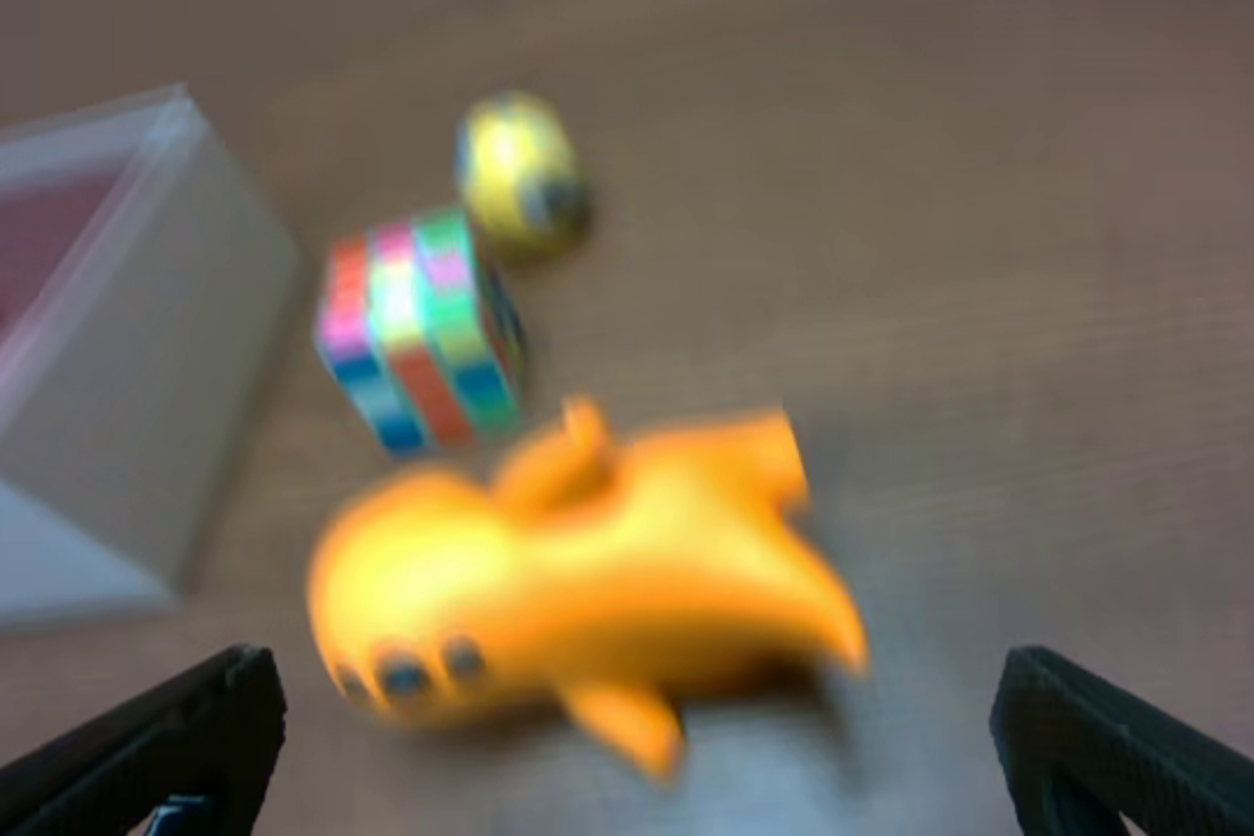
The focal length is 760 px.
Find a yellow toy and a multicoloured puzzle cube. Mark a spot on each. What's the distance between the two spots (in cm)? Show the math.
Yellow toy: pixel (523, 189), depth ≈ 32.0 cm
Multicoloured puzzle cube: pixel (419, 323), depth ≈ 25.4 cm
Offset across the image ≈ 7.0 cm
Depth offset = 32.0 - 25.4 = 6.6 cm
Total distance = √(offset across the image² + depth offset²) = √(7.0² + 6.6²) = 9.6 cm
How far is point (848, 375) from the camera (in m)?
0.269
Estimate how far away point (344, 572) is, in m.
0.196
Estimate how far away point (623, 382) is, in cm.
29.3
